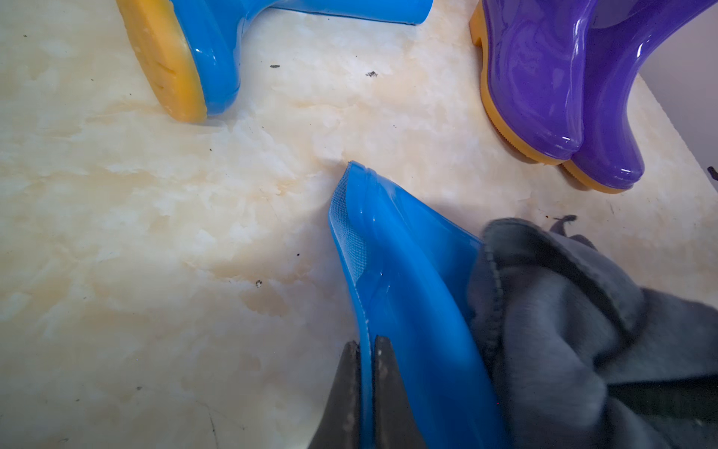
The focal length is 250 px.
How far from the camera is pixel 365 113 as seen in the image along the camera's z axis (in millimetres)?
223

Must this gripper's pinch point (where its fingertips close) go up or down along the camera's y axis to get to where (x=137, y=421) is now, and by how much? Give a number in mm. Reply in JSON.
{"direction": "down", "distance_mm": 37}

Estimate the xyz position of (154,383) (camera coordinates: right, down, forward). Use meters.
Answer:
(-0.099, 0.075, 0.120)

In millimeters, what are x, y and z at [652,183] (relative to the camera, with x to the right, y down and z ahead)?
(397, -41, 341)

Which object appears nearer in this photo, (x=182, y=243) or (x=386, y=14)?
(x=182, y=243)

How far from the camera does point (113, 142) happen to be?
0.152 m

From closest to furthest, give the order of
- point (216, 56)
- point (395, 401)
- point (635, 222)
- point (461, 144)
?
1. point (395, 401)
2. point (216, 56)
3. point (461, 144)
4. point (635, 222)

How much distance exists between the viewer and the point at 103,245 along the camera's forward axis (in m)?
0.133

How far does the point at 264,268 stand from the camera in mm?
152

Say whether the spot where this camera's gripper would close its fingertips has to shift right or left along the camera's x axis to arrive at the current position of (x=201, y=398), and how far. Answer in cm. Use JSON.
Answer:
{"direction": "left", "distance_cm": 7.9}

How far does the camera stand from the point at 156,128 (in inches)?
6.41

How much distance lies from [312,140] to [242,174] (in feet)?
0.188

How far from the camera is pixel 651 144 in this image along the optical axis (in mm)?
385

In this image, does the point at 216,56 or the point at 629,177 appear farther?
the point at 629,177

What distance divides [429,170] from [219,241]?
6.70 inches

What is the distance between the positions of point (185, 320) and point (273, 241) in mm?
59

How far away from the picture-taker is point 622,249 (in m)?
0.268

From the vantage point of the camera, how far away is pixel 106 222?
0.136 m

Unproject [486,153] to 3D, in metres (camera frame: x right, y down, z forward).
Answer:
(0.128, -0.060, 0.255)

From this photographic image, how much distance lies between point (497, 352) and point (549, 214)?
0.638ft

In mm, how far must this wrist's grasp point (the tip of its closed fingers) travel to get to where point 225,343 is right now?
84

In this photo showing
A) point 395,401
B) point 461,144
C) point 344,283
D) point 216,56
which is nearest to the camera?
point 395,401

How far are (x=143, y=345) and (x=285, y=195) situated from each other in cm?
10.4

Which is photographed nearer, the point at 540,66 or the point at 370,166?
the point at 370,166

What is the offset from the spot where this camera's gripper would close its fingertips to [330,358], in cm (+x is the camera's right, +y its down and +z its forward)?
(-1.8, 2.7, 5.1)

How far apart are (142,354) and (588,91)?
0.413 m

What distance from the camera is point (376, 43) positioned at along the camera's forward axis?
26.4 centimetres
